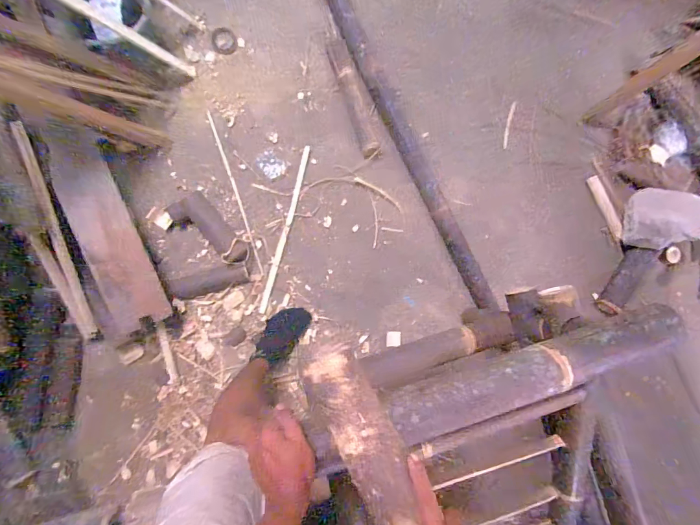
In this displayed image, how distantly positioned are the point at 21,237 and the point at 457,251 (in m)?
1.216

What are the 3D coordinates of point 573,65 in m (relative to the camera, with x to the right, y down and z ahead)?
(0.799, -0.706, 1.319)

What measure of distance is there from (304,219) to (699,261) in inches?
56.40

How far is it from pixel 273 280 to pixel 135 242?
1.299ft

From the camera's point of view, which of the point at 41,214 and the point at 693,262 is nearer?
the point at 41,214

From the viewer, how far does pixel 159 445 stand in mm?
1035

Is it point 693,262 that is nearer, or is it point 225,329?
point 225,329

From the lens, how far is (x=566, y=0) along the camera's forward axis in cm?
126.3

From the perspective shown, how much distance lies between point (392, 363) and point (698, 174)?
4.218 ft

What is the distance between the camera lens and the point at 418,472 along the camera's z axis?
0.430 meters

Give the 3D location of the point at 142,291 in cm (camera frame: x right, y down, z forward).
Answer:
(-58.0, 8.2, 102.9)

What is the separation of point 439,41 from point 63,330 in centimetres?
144.4

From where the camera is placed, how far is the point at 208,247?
1.113 meters

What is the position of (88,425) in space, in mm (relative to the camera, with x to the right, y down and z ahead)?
(-729, 455, 1028)

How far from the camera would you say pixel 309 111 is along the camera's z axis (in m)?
1.190

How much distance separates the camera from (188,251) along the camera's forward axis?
1.096m

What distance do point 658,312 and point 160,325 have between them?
1.704 meters

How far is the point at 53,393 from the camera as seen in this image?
1.040 m

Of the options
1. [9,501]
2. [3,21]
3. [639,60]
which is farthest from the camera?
[639,60]

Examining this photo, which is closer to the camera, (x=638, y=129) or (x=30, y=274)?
(x=30, y=274)

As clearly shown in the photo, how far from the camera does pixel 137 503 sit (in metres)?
1.007

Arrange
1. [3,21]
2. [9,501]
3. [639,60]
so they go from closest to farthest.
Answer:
[3,21] → [9,501] → [639,60]

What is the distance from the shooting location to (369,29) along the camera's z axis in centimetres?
116.6
